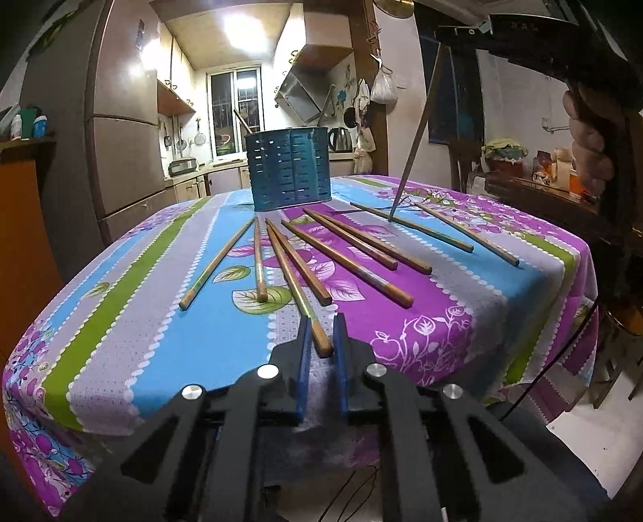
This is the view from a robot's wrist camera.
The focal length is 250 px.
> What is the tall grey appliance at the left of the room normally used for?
Keeping food cold
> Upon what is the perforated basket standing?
The cloth-covered table
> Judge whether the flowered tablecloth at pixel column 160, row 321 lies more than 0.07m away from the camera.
Yes.
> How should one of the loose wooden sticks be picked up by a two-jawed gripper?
Close the jaws gently across the stick near its middle so that it stays balanced.
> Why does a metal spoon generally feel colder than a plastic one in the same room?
Metal conducts heat away from the hand more quickly than plastic does.
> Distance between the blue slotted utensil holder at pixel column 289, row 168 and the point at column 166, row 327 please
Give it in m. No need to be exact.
Approx. 0.3m.
